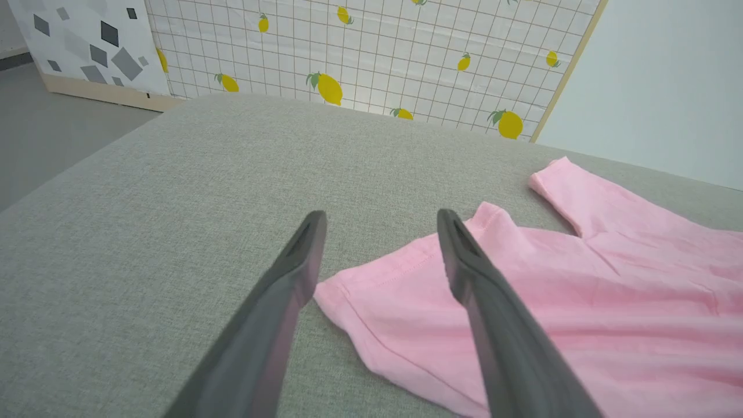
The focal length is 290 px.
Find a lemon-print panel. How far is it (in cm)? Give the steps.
Pixel: (377, 53)
Edge pixels: (168, 70), (571, 70)
Apparent size = 571 − 168 = 403 px
True size ≈ 124.8 cm
Depth = focal length × true size / apparent size = 290 × 124.8 / 403 = 89.8 cm
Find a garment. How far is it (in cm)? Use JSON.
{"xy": [551, 302], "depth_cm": 18.9}
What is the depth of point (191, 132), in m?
0.328
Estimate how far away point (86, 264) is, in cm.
18.2
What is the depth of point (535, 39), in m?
0.747
